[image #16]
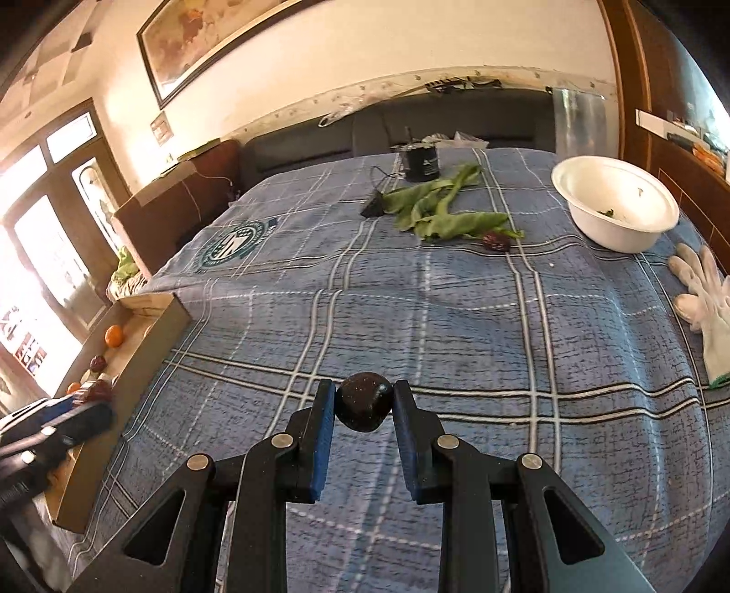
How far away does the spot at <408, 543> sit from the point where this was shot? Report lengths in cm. 9.9
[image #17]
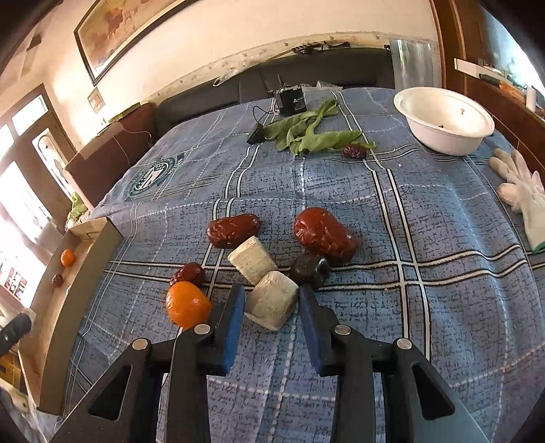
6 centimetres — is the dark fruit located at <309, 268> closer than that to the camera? no
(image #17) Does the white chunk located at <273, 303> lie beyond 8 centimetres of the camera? yes
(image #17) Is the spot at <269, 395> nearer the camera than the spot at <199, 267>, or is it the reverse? spot at <269, 395>
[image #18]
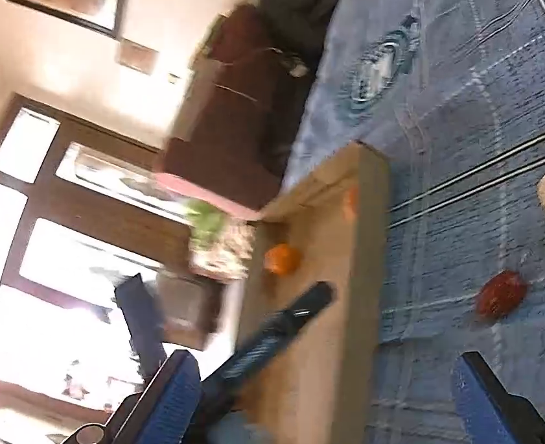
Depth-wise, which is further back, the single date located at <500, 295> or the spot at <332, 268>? spot at <332, 268>
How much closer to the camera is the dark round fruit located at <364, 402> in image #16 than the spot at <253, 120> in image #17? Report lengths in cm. 28.4
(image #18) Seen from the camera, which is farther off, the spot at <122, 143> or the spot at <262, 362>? spot at <122, 143>
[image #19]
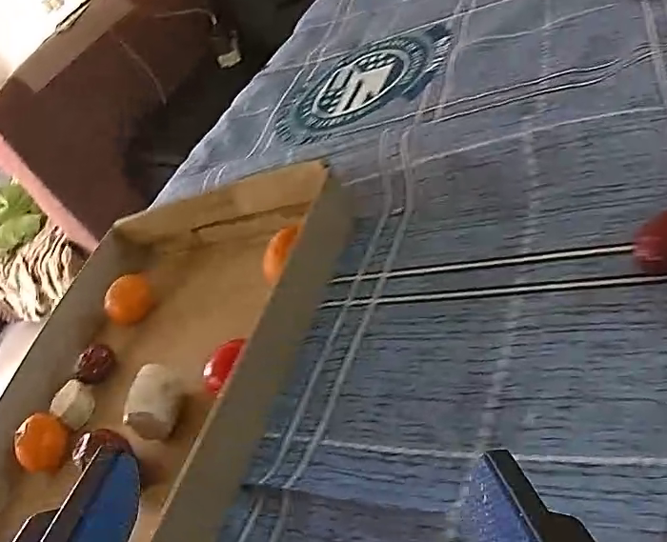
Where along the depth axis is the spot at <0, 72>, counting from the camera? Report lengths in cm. 291.7
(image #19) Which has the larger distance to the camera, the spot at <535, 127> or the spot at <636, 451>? spot at <535, 127>
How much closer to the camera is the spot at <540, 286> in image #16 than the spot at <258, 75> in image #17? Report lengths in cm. 79.9
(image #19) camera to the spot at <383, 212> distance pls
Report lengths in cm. 31.1
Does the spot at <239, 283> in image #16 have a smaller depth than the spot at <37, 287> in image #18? yes
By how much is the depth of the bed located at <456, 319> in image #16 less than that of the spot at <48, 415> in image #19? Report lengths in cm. 12.4
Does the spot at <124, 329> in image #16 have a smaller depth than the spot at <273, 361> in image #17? no
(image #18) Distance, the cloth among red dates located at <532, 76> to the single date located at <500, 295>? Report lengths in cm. 14.4
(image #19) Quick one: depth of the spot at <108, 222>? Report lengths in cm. 157.4
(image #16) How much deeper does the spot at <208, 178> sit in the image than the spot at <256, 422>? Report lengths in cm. 121.3
